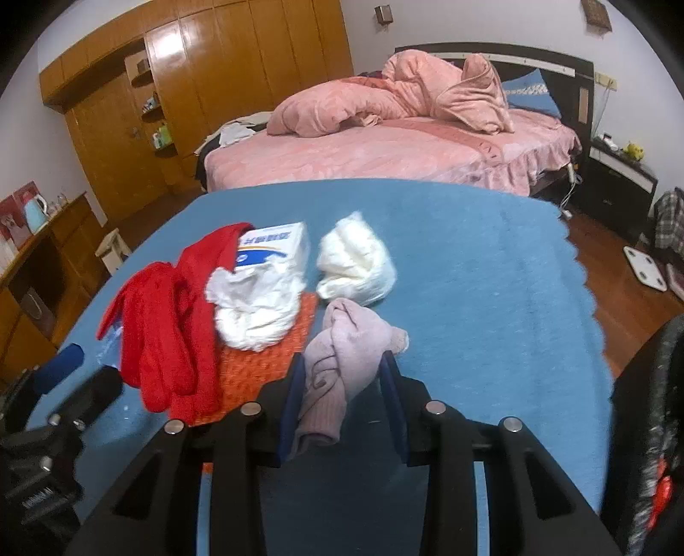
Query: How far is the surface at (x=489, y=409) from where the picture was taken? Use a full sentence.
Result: The z-distance from the camera to the surface at (x=489, y=409) is 11.3 centimetres.
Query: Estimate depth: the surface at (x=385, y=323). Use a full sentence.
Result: The surface at (x=385, y=323) lies at roughly 12.0 centimetres from the camera.
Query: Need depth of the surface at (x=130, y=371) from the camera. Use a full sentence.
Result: The camera sees the surface at (x=130, y=371) at a depth of 14.0 centimetres.
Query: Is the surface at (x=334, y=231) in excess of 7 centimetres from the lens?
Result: Yep.
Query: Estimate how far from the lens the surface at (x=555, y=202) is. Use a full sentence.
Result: The surface at (x=555, y=202) appears at a camera distance of 101.1 centimetres.
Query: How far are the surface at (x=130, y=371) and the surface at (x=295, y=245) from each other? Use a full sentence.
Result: The estimated distance from the surface at (x=295, y=245) to the surface at (x=130, y=371) is 16.0 centimetres.
